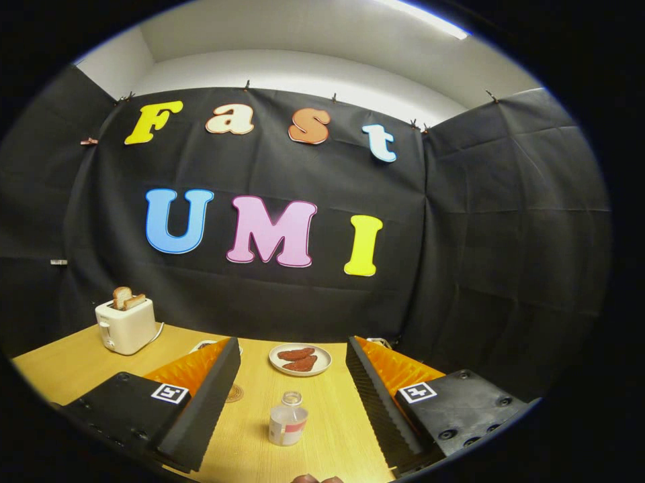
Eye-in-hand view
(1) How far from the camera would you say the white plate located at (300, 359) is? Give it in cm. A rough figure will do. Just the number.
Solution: 58
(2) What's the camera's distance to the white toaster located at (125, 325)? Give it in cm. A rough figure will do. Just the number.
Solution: 38
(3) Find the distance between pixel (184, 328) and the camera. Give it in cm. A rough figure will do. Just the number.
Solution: 74
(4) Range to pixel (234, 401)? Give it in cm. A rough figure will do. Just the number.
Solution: 33
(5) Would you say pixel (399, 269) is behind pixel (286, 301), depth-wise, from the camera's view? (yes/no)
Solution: yes
